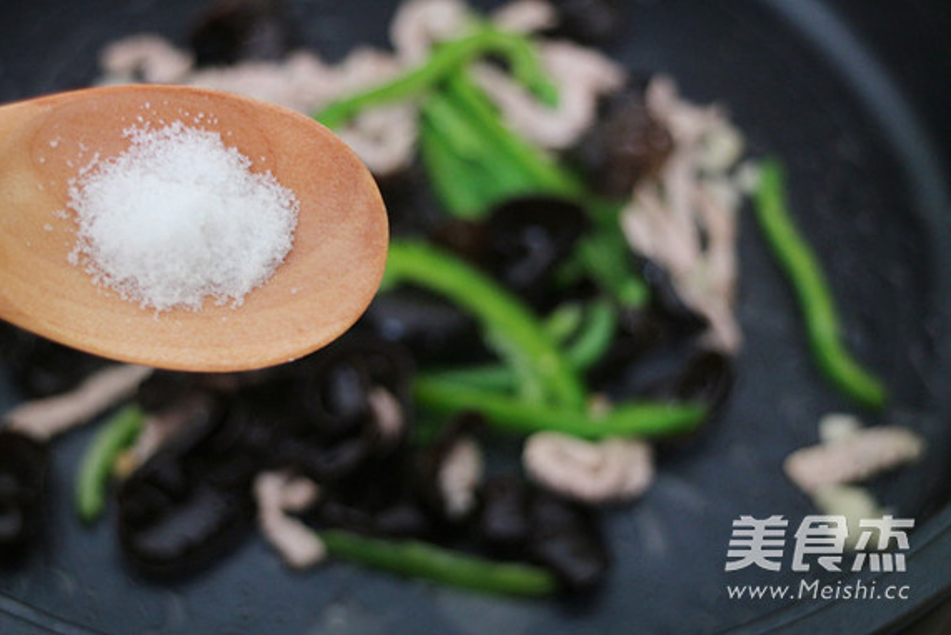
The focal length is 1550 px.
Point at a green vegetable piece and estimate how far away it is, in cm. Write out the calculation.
Position in the image: (557, 419)
Edges: (413, 395), (697, 425)
Apparent span = √((697 − 413)² + (425 − 395)²) = 286 px
Physical span ≈ 6.2 cm
Depth = focal length × physical span ÷ apparent span = 1550 × 6.2 ÷ 286 = 33.6 cm
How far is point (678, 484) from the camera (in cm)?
34.1
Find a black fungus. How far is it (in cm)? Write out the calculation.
Position in the image: (179, 519)
Edges: (119, 515), (250, 524)
Apparent span = √((250 − 119)² + (524 − 515)²) = 131 px
Physical span ≈ 2.7 cm
Depth = focal length × physical span ÷ apparent span = 1550 × 2.7 ÷ 131 = 31.9 cm
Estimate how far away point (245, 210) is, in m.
0.289
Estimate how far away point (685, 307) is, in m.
0.353
